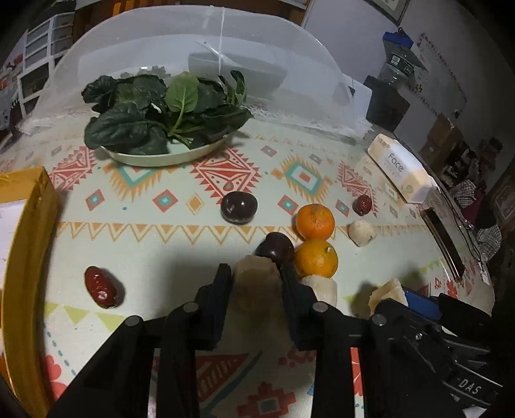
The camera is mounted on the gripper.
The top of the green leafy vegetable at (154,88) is 0.075 m above the table.
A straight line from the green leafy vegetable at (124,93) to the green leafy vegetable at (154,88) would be 0.039 m long.
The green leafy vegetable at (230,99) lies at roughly 0.196 m from the camera.
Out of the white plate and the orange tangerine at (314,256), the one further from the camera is the white plate.
